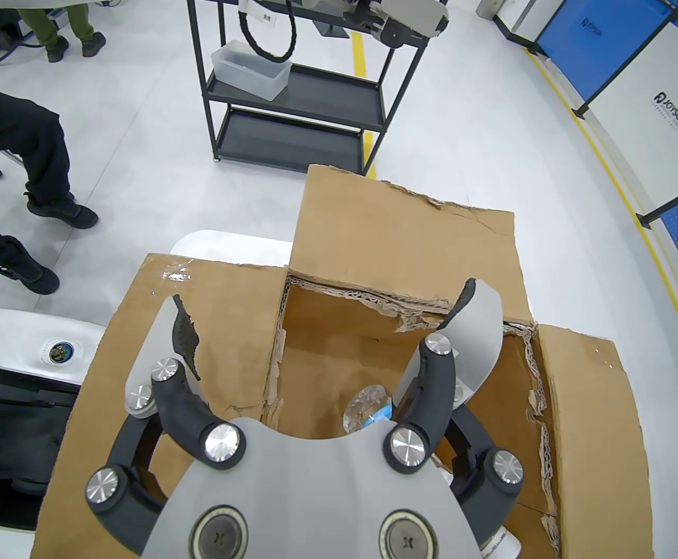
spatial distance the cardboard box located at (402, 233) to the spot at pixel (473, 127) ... 2.2 m
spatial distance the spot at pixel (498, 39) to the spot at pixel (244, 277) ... 4.4 m
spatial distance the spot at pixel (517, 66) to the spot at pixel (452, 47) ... 0.9 m
